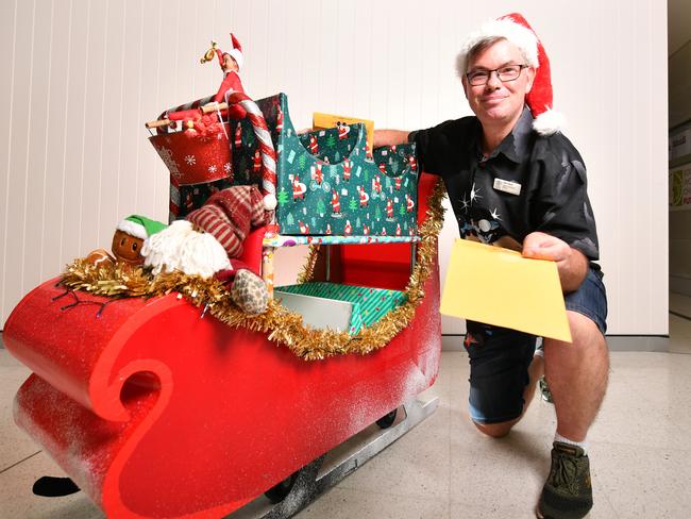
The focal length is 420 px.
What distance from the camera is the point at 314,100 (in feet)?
6.11

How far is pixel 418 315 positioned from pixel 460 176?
1.24 feet

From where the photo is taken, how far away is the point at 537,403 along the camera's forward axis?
1357 mm

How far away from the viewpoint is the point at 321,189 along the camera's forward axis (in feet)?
2.79

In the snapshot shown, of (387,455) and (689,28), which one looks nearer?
(387,455)

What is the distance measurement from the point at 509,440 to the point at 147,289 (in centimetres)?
98

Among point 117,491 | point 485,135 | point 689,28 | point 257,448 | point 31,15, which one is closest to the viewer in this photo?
point 117,491

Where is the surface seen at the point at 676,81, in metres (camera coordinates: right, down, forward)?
(2.98, -1.60, 3.82)

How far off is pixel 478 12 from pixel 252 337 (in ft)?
6.06

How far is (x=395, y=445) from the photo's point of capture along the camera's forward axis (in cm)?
107

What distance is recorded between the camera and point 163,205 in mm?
1906

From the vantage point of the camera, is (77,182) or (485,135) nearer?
(485,135)

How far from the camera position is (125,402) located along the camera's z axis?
559 mm

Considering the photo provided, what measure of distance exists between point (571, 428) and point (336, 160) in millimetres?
776

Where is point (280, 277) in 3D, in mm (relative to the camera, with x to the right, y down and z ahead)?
(-278, 75, 1802)

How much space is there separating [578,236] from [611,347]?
138 centimetres

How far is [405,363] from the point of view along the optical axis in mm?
1078

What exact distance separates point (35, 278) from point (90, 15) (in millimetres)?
1197

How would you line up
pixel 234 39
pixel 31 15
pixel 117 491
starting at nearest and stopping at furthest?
pixel 117 491 → pixel 234 39 → pixel 31 15

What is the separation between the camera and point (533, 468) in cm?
97

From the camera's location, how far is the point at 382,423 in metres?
1.16

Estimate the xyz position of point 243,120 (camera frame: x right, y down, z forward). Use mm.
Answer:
(-187, -255, 779)

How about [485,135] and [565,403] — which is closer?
[565,403]
